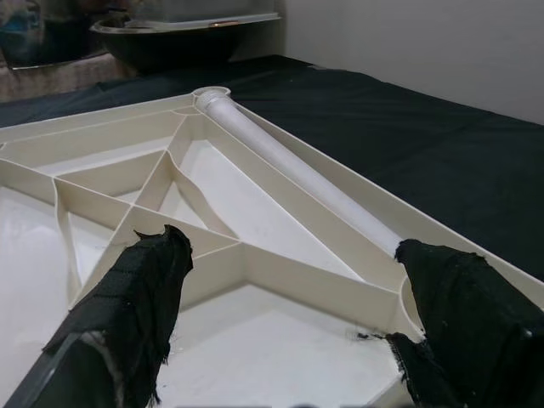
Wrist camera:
Between the spot at pixel <240, 51> and the spot at pixel <411, 178>, the nearer to the camera turns out to be the spot at pixel <411, 178>.
From the lens, the spot at pixel <203, 93> is about 47cm away.
Looking at the spot at pixel <206, 115> and the spot at pixel <157, 318>, the camera sits closer to the spot at pixel <157, 318>.
